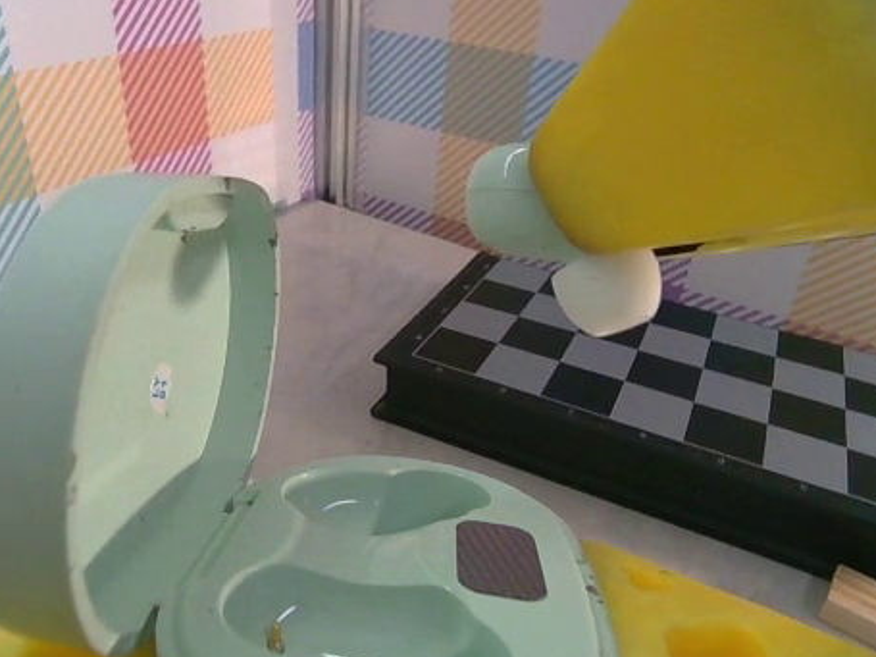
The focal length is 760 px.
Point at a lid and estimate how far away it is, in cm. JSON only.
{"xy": [120, 376], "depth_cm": 7.6}
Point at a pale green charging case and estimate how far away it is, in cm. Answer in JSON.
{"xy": [360, 611], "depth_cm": 6.8}
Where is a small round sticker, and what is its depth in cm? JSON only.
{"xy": [162, 376], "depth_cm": 8.6}
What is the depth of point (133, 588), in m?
0.069
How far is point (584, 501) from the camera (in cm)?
41.4
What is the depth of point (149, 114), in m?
0.618
